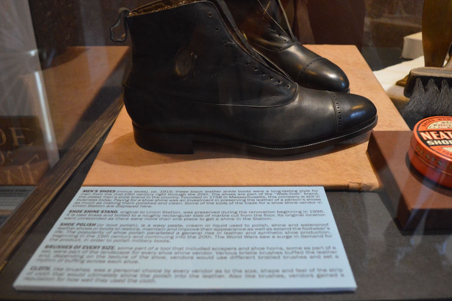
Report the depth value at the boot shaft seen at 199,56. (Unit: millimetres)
560
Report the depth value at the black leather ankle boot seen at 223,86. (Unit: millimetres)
572
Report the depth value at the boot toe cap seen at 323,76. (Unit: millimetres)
713
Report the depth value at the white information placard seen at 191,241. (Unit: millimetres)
473
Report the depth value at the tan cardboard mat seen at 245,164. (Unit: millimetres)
589
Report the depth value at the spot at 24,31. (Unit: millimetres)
941
